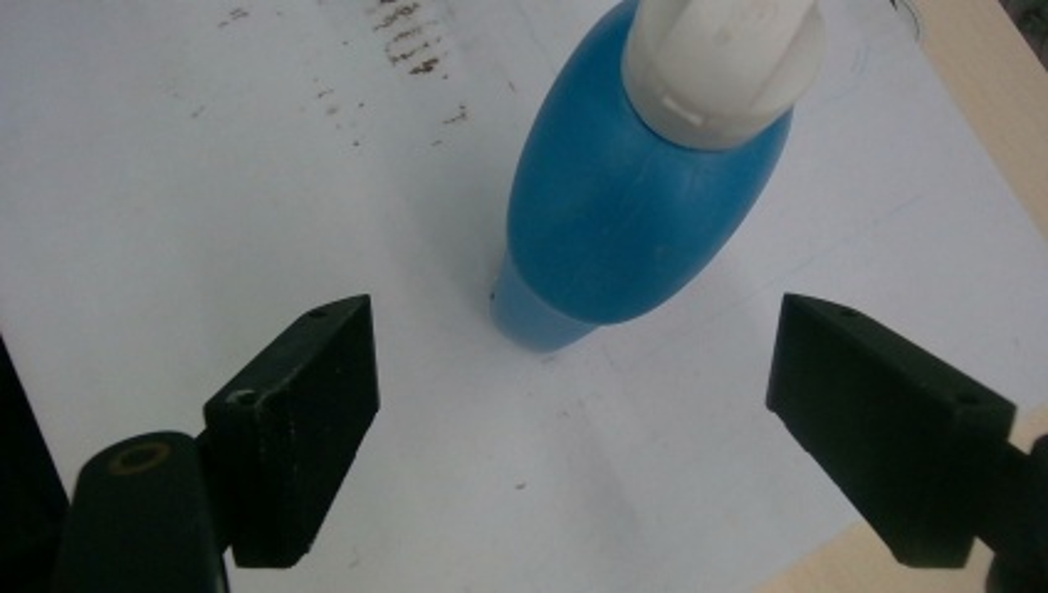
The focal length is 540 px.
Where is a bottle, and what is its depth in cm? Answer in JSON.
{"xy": [656, 139], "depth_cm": 10.0}
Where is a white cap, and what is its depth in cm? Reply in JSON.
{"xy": [722, 58], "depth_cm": 8.4}
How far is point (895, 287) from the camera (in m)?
0.284
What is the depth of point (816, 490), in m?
0.265
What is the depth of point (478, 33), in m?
0.291
